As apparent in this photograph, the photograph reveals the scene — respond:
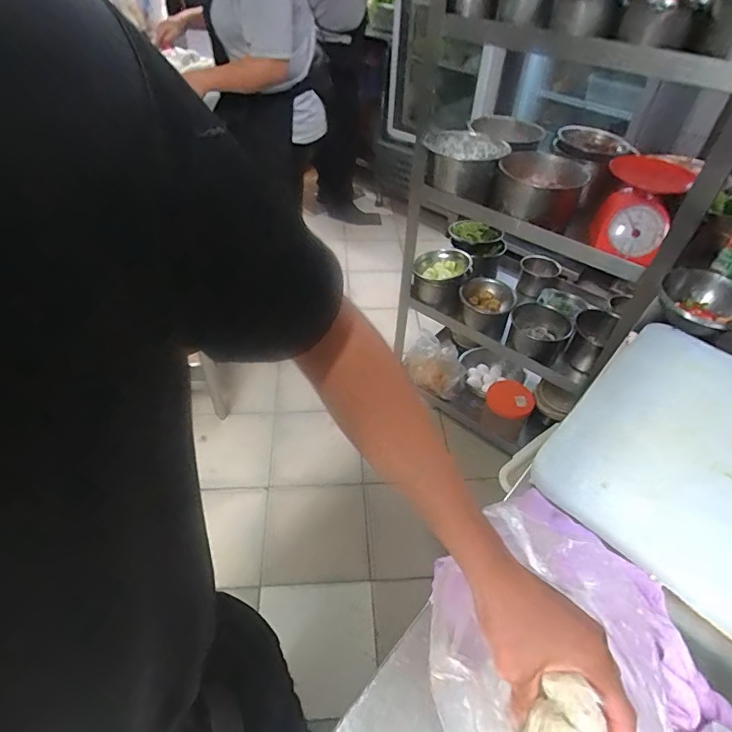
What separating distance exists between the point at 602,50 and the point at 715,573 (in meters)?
0.87

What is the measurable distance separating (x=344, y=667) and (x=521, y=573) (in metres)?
1.05

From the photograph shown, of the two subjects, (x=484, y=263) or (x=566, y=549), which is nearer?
(x=566, y=549)

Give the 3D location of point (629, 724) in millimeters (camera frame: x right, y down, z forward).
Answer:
(169, 231, 298)

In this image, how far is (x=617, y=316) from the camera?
1.26 meters

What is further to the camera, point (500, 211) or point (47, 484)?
point (500, 211)

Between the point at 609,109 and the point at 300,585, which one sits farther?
the point at 609,109

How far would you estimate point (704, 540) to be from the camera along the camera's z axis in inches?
19.43

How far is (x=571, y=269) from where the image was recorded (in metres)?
2.17

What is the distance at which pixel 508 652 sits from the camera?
316 mm

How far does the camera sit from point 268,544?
4.586 ft

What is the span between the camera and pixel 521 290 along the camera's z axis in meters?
1.53

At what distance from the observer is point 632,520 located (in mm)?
501

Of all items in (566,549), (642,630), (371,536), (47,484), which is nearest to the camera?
(47,484)

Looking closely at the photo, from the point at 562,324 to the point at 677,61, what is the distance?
0.70 m

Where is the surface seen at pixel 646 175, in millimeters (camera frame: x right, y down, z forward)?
(572, -388, 943)

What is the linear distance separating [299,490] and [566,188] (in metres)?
1.15

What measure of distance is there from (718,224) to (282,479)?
4.359ft

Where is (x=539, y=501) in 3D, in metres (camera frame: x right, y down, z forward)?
(0.198, 0.154, 0.526)

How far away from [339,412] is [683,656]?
37.5 cm

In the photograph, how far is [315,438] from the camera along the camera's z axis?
5.325ft

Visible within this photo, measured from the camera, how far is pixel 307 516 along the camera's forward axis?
1455mm

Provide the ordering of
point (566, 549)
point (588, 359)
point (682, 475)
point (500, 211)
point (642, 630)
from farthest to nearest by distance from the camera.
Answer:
point (588, 359) > point (500, 211) > point (682, 475) > point (566, 549) > point (642, 630)
